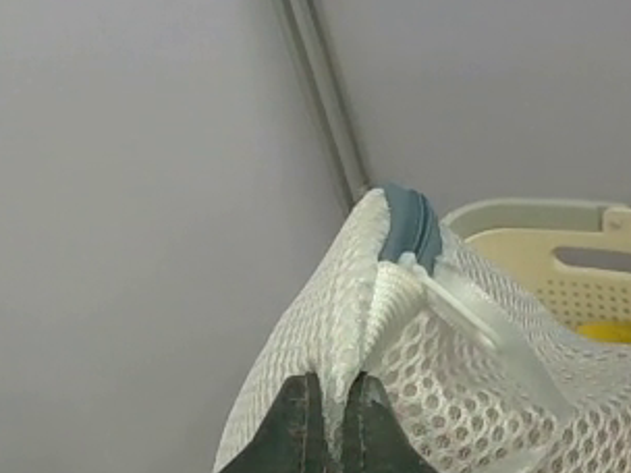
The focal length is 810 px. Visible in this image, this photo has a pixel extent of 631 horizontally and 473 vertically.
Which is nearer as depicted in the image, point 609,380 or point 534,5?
point 609,380

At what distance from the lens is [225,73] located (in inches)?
27.30

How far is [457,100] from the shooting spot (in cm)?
70.9

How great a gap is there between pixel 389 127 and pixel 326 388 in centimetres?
65.3

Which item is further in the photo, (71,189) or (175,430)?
(175,430)

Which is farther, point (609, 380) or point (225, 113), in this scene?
point (225, 113)

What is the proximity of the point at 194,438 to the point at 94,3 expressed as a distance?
361 millimetres

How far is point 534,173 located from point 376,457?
2.089ft

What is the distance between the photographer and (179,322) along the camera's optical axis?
674 mm

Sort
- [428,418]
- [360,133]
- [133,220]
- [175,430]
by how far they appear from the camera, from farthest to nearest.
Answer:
[360,133], [175,430], [133,220], [428,418]

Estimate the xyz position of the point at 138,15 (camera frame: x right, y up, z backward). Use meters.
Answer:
(-0.132, 0.164, -0.619)

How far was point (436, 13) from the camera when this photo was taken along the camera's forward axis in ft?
2.210

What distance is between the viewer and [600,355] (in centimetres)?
18.2

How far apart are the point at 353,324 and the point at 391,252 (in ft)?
0.066

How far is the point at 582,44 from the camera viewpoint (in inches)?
24.26

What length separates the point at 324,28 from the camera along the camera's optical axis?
29.50 inches

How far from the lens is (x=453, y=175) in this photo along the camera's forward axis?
759 millimetres

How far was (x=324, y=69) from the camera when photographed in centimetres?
75.8

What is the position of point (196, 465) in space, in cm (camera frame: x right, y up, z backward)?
(-10.5, -20.1, -70.1)

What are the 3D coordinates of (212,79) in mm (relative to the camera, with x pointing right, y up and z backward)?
(-85, 129, -683)

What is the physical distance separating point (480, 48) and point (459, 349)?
55.6cm

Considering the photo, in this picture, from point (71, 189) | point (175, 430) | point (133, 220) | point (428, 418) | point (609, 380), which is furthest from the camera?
point (175, 430)

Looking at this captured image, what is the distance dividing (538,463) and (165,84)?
54.6 cm
